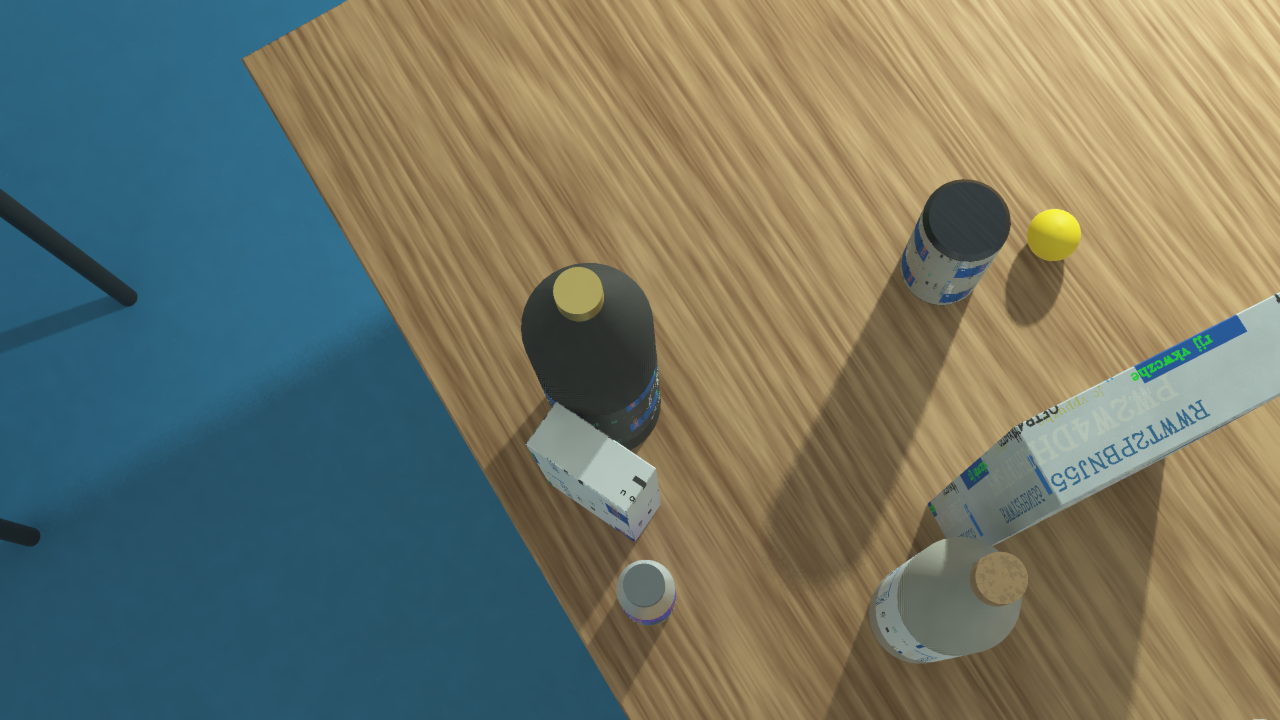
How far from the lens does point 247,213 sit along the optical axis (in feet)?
6.929

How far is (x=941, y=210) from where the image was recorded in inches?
40.67

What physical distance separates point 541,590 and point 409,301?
88.1cm

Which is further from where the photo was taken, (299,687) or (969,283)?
(299,687)

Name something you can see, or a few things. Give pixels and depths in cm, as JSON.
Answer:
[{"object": "bottle", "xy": [646, 592], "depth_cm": 97.0}, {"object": "can", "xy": [954, 241], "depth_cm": 102.6}]

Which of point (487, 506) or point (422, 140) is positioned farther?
point (487, 506)

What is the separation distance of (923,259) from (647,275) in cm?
23.3

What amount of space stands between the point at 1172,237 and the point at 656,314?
1.437 feet

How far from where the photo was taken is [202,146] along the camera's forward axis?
2.143m

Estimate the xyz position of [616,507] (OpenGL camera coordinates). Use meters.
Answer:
(-0.016, -0.102, -0.944)

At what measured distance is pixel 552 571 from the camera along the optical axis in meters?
1.097

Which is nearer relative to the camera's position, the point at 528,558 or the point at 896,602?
the point at 896,602

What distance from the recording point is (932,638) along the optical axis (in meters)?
0.888

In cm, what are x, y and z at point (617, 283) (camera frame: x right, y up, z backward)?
(-1.5, 4.9, -88.3)

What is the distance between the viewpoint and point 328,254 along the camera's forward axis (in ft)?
6.858

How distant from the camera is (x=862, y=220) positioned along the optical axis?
45.75 inches

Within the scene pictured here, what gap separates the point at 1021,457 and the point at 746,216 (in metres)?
0.416

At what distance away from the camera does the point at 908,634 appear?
0.936 meters
